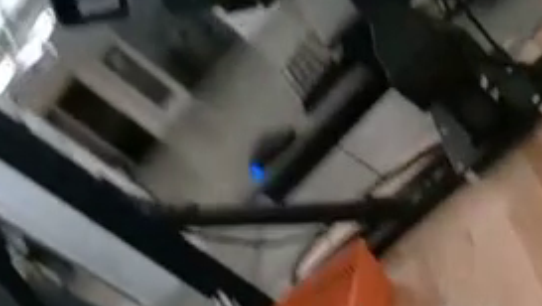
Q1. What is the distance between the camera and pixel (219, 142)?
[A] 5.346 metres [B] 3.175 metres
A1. A

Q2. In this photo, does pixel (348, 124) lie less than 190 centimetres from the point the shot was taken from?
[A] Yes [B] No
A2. A

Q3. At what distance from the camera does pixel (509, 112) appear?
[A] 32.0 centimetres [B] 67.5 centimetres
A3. B

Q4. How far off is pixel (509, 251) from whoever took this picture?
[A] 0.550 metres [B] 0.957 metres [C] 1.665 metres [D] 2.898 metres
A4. A

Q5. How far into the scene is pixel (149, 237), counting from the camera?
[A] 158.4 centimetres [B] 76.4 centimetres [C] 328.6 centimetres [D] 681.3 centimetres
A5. B

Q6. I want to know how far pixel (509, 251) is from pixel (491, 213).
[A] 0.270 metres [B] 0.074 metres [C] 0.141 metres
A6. B

